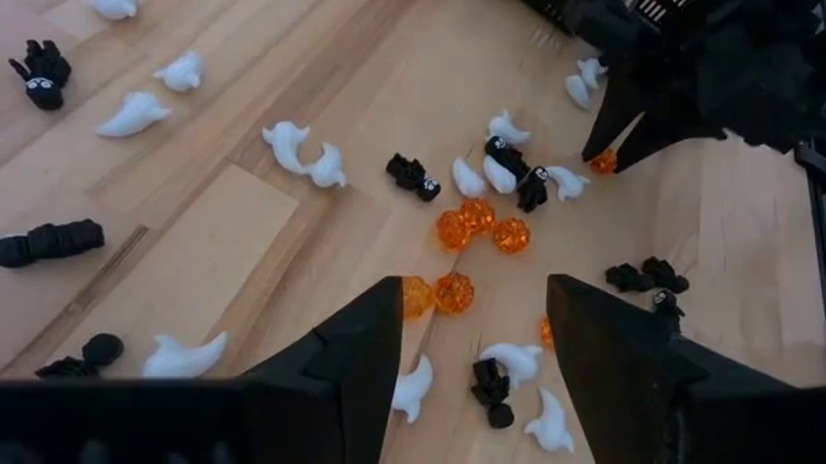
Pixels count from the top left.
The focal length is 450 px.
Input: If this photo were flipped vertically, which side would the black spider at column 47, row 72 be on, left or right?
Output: left
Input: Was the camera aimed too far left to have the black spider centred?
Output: no
